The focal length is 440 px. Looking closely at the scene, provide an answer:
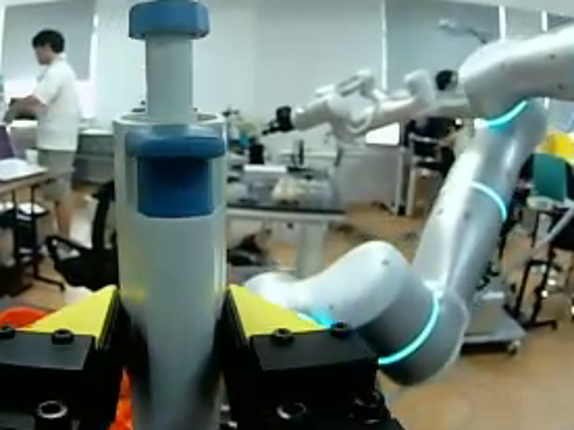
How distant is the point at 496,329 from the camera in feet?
6.872

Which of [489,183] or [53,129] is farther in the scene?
[53,129]

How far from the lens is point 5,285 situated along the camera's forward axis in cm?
219.4

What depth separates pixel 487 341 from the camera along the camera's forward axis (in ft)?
6.657

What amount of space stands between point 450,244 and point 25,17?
602.9 centimetres

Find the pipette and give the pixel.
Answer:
[173, 252]

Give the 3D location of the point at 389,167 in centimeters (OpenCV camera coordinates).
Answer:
(119.3, -50.2, 498.4)

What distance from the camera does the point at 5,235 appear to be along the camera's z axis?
7.510 feet

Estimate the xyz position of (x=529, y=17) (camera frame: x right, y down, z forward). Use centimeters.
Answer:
(340.2, -230.1, 483.8)

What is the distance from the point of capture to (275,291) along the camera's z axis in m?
0.483

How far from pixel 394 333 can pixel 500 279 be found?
2.083 metres

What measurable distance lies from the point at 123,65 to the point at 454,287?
16.960 feet

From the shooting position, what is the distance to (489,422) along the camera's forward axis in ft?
5.065

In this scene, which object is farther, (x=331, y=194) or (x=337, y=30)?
(x=337, y=30)

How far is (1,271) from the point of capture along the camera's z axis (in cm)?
220.9

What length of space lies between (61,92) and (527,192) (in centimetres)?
291.1

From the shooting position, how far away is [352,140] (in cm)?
179.3

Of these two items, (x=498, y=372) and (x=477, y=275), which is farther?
(x=498, y=372)
